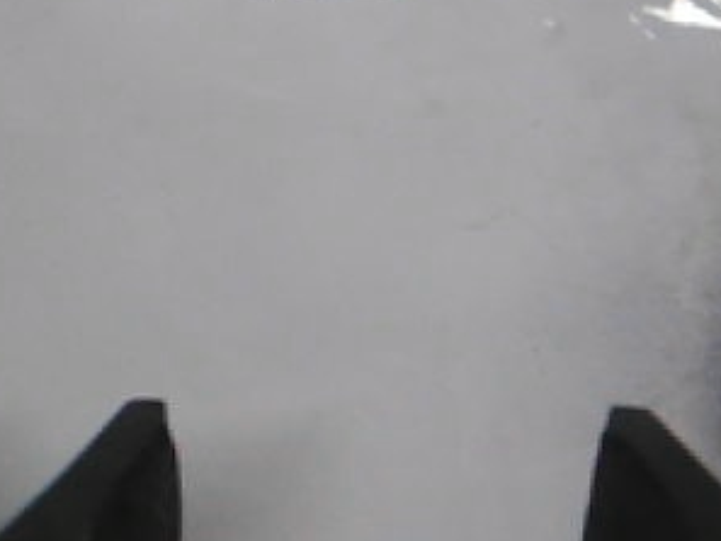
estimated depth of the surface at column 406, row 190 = 173mm.
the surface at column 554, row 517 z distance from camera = 208mm.
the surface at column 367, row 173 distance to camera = 170mm.
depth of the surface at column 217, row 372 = 175mm.
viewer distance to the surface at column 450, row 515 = 200mm.
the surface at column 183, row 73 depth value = 155mm.
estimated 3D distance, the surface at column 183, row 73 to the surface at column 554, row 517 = 102mm.
